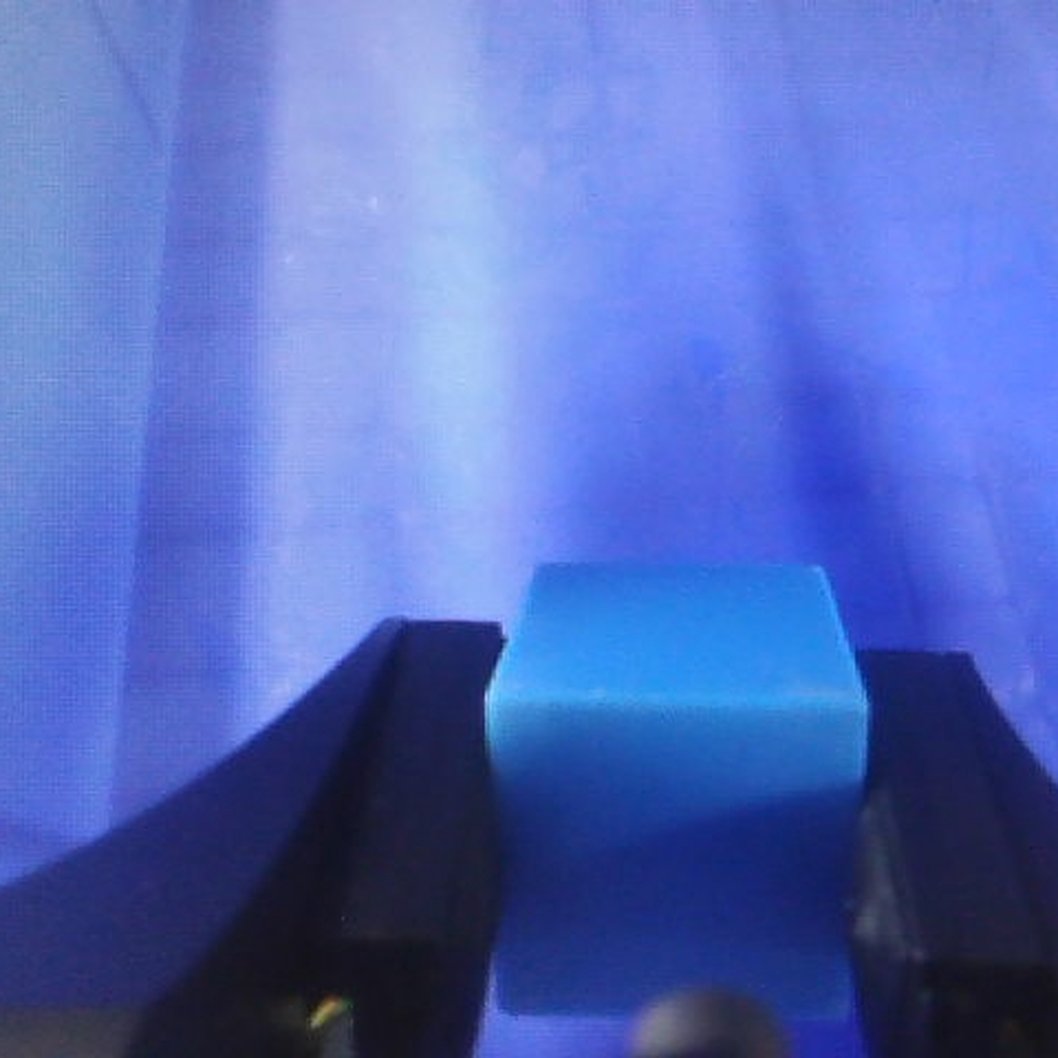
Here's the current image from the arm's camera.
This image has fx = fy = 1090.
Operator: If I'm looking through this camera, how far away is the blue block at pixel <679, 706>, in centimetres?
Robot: 9.2 cm
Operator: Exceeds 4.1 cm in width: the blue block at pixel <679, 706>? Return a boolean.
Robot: false
